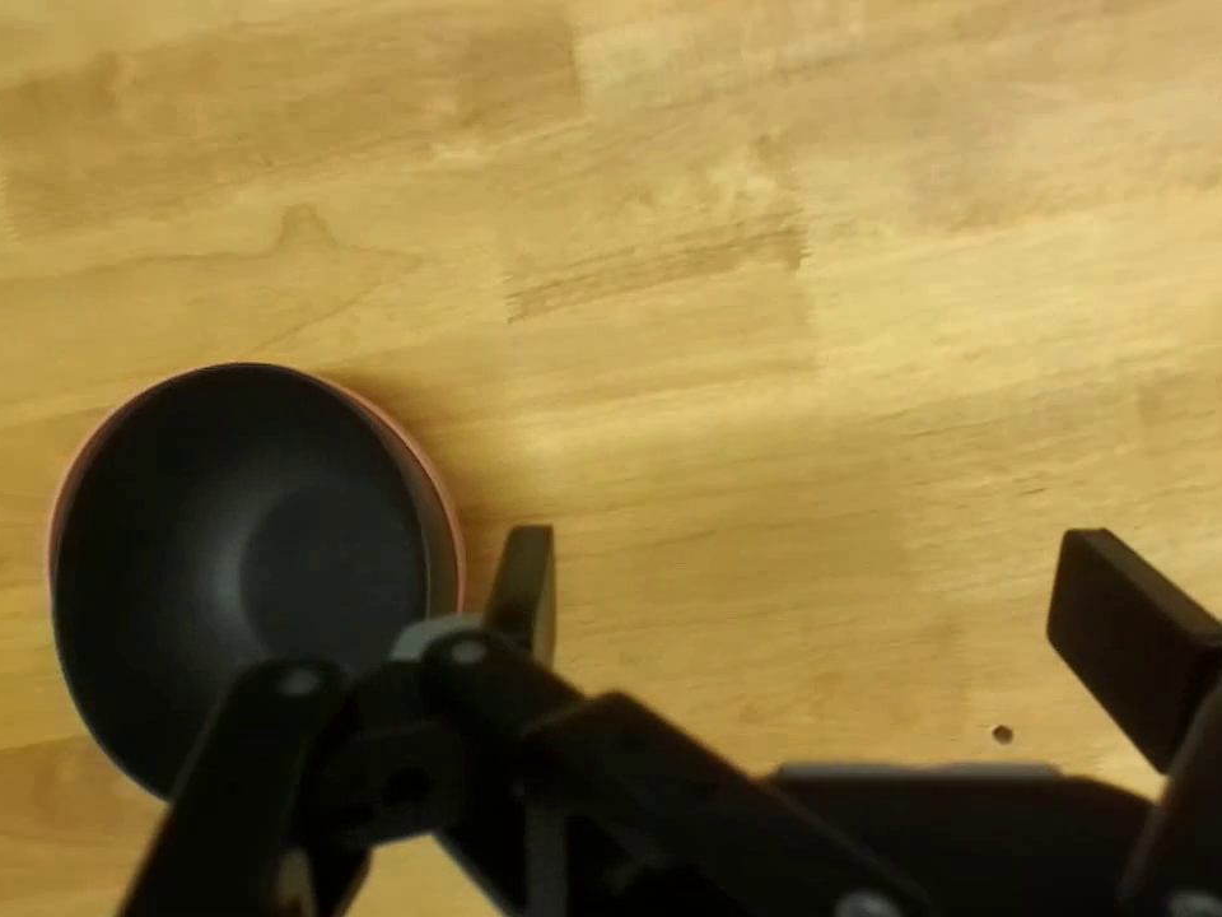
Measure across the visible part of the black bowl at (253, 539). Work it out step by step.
True size ≈ 17.1 cm
Opposite edges: (59, 654), (406, 436)
Size in pixels = √((406 - 59)² + (654 - 436)²) = 410 px
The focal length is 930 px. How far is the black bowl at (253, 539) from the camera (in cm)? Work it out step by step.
Depth = focal length · true size / size in pixels = 930 · 17.1 / 410 = 38.8 cm
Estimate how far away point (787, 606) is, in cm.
41.9
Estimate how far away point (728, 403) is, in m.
0.415
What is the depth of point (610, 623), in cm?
42.6
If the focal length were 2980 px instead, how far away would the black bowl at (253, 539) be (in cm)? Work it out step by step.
Depth = focal length · true size / size in pixels = 2980 · 17.1 / 410 = 124.3 cm
